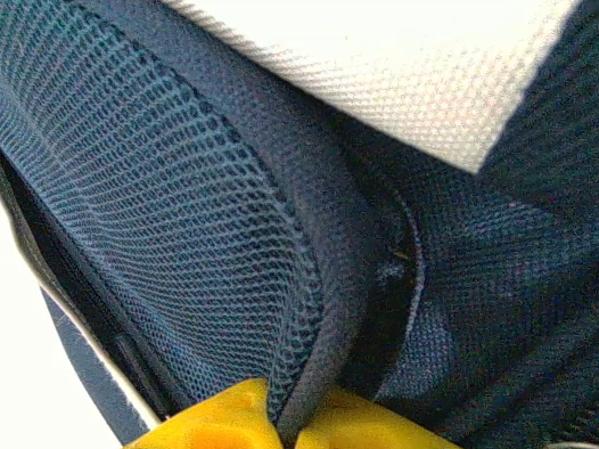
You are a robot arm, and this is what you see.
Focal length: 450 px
The distance from the camera to the spot at pixel (117, 1) is 7.0 centimetres.
Along the camera's viewing axis, the spot at pixel (515, 221) is 7.0 centimetres out.
Between the spot at pixel (272, 258) and the spot at pixel (117, 1), the distance is 4.7 centimetres.
The image puts the spot at pixel (333, 323) at a depth of 6.5 centimetres.
The spot at pixel (272, 258) has a depth from the camera of 7.1 centimetres.
